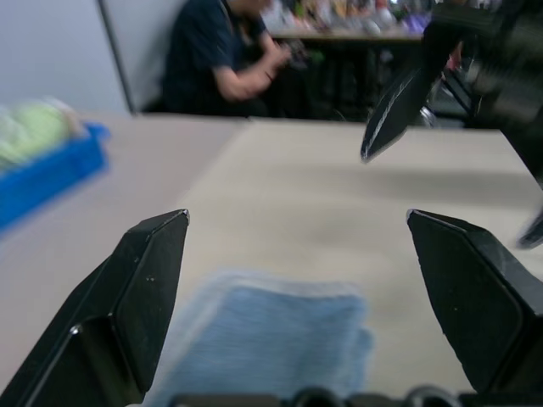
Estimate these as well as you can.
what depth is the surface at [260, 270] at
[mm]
Around 287 mm
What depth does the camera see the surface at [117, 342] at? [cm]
Around 6.1 cm
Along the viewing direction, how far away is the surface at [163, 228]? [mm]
Around 81 mm
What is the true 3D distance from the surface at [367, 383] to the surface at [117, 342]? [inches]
Around 7.3 in
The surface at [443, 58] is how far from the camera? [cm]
Around 16.1 cm
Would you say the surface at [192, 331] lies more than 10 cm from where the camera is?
Yes
